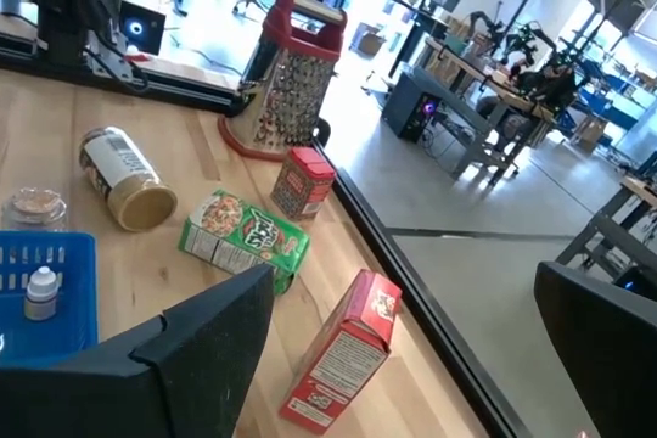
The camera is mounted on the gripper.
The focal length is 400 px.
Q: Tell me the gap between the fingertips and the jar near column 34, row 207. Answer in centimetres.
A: Around 35.0 cm.
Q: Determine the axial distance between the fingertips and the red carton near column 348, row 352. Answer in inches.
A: Around 5.4 in.
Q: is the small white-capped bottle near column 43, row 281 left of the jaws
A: Yes.
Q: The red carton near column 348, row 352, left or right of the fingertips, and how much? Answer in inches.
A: Left 1.3 in.
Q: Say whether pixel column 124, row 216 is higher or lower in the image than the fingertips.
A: Higher.
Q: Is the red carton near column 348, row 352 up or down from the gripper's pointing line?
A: Down.
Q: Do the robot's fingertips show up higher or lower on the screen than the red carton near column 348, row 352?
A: Higher.
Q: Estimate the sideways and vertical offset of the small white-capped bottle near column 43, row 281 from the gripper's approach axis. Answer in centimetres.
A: Left 25.5 cm, then down 8.9 cm.
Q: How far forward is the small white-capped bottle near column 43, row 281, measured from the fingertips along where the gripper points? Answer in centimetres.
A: Around 15.4 cm.
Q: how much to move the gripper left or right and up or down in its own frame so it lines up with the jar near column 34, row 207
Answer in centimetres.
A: Left 28.5 cm, then down 4.8 cm.
